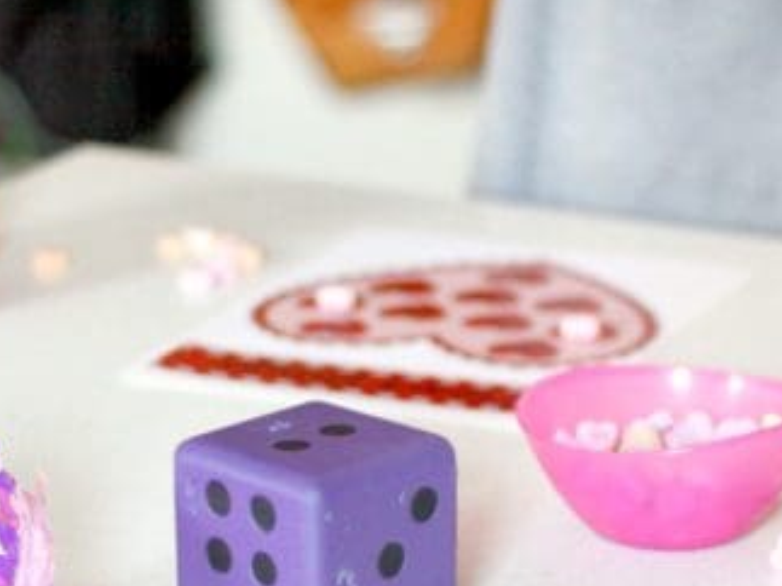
<question>If you stretched a string from the heart-shaped bingo card at [439, 323] straight to the pink plastic bowl at [671, 475], how long would it be? A rough figure will do.</question>
<answer>The direct distance between the heart-shaped bingo card at [439, 323] and the pink plastic bowl at [671, 475] works out to 1 foot.</answer>
<question>If you measured the heart-shaped bingo card at [439, 323] with a tape, what would you get along its longest side? A rough figure will do.</question>
<answer>Based on the photo, the length of the heart-shaped bingo card at [439, 323] is estimated at 1 foot.</answer>
<question>Which of these two is further from the camera: the heart-shaped bingo card at [439, 323], the pink plastic bowl?</question>
<answer>In terms of distance to the camera, between the heart-shaped bingo card at [439, 323] and the pink plastic bowl the larger belongs to the heart-shaped bingo card.</answer>
